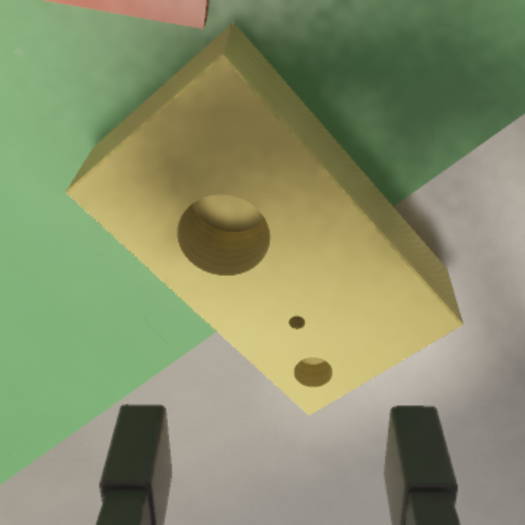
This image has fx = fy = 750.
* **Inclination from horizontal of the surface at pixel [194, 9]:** 0°
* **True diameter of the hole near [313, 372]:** 1.0 centimeters
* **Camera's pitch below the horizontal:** 58°
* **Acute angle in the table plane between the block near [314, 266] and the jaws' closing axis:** 49°
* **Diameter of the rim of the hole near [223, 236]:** 2.2 centimeters
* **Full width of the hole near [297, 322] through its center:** 0.4 centimeters
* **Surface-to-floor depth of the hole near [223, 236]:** 2.2 centimeters
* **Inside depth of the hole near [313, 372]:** 1.0 centimeters
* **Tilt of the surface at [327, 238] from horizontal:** 0°
